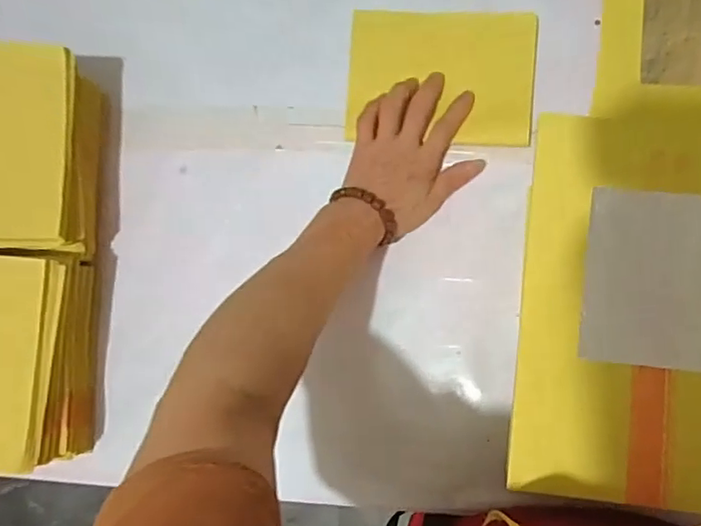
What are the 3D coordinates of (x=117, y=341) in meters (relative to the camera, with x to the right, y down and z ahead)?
(-0.204, 0.072, 0.564)

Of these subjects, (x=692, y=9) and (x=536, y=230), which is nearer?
(x=536, y=230)

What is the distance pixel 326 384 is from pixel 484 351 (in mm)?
136

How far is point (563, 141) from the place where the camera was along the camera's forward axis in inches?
13.28

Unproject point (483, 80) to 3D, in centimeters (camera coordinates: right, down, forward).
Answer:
(11.8, -15.9, 49.7)

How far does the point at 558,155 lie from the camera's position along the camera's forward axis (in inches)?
13.33

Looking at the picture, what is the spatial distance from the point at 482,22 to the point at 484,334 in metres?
0.27

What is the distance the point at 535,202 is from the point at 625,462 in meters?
0.16

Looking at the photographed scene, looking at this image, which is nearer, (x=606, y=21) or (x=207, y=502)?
(x=207, y=502)

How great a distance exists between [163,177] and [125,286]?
0.343ft

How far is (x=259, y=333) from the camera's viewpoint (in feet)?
1.11

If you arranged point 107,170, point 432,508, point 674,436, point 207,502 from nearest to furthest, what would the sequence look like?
point 207,502
point 674,436
point 432,508
point 107,170

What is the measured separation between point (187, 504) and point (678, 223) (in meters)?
0.30

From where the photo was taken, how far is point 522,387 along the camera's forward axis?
33.1 cm

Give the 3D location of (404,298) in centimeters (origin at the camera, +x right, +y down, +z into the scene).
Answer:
(4.9, 3.1, 49.6)

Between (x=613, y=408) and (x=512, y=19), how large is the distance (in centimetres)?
34.7

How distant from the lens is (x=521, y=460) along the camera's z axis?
0.32 m

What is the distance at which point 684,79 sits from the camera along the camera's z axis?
46.2 cm

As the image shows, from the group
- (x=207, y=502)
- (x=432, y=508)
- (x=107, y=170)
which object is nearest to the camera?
(x=207, y=502)

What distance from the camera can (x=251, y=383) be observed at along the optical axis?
0.32 metres

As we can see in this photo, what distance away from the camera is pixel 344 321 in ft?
1.56

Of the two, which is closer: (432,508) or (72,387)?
(432,508)

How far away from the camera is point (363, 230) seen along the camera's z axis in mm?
449
